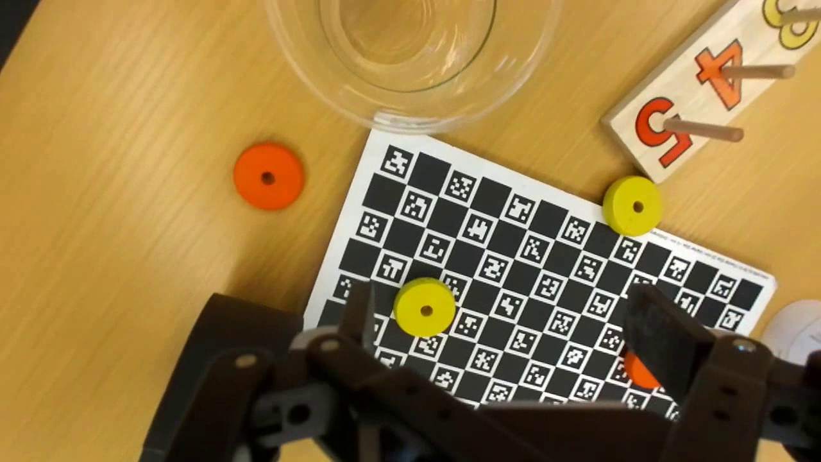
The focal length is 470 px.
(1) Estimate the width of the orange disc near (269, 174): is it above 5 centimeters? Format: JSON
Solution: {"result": false}
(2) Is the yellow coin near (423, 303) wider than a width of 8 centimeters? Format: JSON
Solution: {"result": false}
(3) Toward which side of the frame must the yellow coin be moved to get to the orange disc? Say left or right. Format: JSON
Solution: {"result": "left"}
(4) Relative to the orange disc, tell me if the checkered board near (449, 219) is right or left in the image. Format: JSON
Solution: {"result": "right"}
